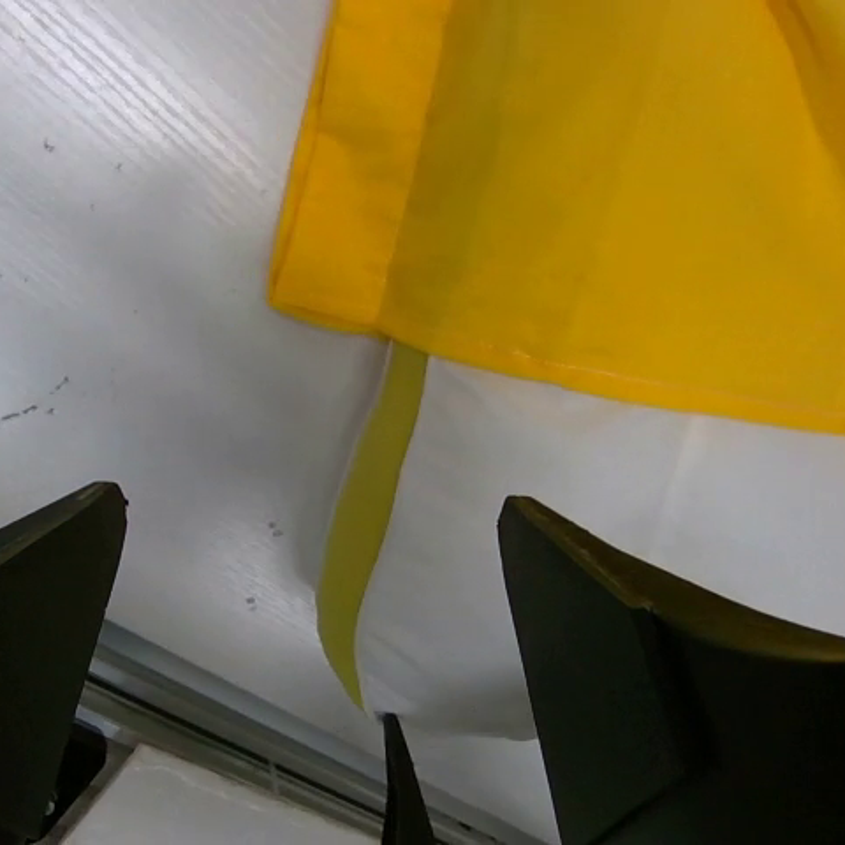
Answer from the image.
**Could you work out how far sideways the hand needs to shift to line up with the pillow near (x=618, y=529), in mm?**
Roughly 113 millimetres to the right.

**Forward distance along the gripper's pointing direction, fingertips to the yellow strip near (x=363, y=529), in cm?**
5.8 centimetres in the pointing direction.

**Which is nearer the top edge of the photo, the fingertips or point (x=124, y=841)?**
The fingertips are nearer the top of the photo than point (x=124, y=841).

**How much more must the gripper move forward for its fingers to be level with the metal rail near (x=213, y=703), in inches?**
Around 1.4 inches forward.

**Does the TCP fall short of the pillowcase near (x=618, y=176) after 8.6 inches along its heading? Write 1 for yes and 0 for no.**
0

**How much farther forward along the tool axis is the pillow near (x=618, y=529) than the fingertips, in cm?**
Close to 5.6 centimetres.

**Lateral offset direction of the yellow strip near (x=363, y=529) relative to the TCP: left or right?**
It's right for the yellow strip near (x=363, y=529).

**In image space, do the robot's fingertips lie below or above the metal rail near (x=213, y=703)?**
The robot's fingertips appear above the metal rail near (x=213, y=703) in the photo.

